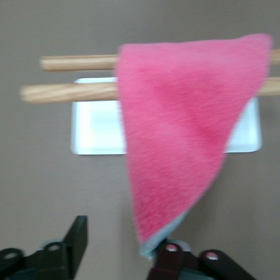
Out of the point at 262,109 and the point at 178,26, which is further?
the point at 178,26

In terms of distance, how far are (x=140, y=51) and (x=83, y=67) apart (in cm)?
4.3

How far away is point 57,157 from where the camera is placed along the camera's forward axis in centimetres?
29.6

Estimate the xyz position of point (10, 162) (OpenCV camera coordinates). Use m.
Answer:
(-0.175, 0.030, 0.298)

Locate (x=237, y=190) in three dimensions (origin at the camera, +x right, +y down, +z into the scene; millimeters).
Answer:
(120, 62, 279)

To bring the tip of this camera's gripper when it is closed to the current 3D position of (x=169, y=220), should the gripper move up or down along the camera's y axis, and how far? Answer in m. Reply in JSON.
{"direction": "up", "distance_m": 0.019}

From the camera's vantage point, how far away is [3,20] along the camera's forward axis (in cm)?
33.3

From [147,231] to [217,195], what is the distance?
0.18 meters

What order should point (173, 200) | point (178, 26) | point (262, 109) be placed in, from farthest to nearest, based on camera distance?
point (178, 26) > point (262, 109) > point (173, 200)

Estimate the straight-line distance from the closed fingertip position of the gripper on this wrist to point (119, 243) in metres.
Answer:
0.13

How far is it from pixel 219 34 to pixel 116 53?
0.14 m

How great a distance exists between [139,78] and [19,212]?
246 millimetres

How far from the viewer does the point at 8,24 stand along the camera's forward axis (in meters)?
0.33

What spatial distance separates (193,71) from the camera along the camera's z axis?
0.512ft

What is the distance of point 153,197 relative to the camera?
0.13 meters

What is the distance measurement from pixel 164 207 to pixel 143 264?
7.18 inches

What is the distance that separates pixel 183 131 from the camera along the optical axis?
14.5 cm

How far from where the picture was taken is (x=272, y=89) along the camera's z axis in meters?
0.17

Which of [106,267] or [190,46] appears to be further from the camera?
[106,267]

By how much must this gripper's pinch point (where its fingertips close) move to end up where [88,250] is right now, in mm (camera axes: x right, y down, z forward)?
(-49, 72, 112)

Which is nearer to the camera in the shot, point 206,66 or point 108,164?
point 206,66

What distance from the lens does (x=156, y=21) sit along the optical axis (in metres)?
0.32

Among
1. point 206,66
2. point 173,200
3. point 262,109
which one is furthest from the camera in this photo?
point 262,109

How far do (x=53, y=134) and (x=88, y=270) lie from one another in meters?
0.18

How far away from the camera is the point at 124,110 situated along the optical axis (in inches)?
6.04

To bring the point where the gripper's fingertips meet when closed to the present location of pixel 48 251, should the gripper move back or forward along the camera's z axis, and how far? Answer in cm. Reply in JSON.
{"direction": "back", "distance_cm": 5.3}

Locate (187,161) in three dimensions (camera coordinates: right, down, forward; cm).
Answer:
(2.9, 1.3, 13.7)
